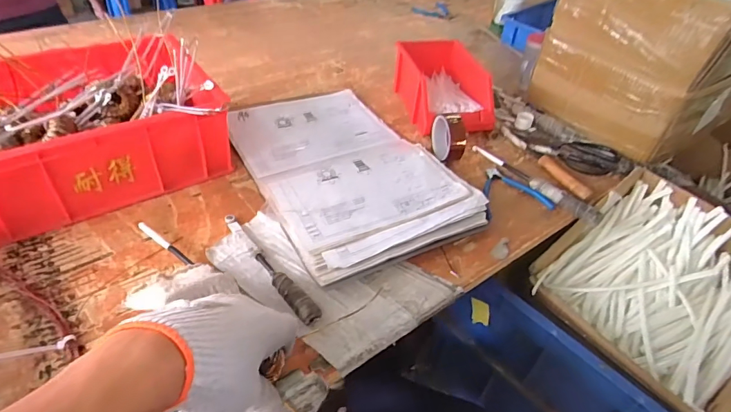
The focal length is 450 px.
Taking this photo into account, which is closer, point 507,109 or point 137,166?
point 137,166

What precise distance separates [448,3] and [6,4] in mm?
1275

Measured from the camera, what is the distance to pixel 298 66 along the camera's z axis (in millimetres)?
1096

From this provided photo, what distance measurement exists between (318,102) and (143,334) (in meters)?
0.76

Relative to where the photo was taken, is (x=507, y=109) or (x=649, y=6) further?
(x=507, y=109)

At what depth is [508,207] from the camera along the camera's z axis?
0.77m

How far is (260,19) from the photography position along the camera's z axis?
4.240 ft

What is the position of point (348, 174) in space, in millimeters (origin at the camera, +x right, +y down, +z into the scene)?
(-29, -54, 760)

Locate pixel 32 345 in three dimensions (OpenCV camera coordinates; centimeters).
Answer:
(-39.4, 16.5, 52.8)

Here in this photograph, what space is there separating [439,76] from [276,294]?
0.67m

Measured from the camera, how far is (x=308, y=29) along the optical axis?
1249 millimetres

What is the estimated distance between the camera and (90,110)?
2.255 feet

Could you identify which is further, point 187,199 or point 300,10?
point 300,10

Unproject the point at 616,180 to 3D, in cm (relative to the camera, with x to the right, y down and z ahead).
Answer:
(47.5, -4.8, 84.2)

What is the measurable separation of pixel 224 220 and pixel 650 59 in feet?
2.59

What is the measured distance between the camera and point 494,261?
0.68m

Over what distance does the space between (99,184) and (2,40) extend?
30.97 inches

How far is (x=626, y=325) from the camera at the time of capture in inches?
28.97

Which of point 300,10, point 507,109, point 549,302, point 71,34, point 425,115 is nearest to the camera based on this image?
point 549,302

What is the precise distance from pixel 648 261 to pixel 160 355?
78.6 cm

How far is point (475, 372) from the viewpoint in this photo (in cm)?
90.6

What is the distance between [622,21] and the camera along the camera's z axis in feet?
2.64

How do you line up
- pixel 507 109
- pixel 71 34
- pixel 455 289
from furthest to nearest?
1. pixel 71 34
2. pixel 507 109
3. pixel 455 289
